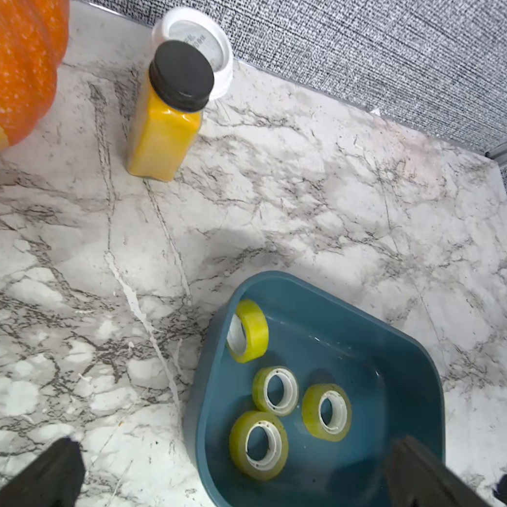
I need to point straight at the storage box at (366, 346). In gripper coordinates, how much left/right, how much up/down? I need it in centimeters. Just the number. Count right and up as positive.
+14.3, -13.3
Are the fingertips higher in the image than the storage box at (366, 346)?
no
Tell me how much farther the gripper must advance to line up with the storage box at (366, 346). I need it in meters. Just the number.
0.206
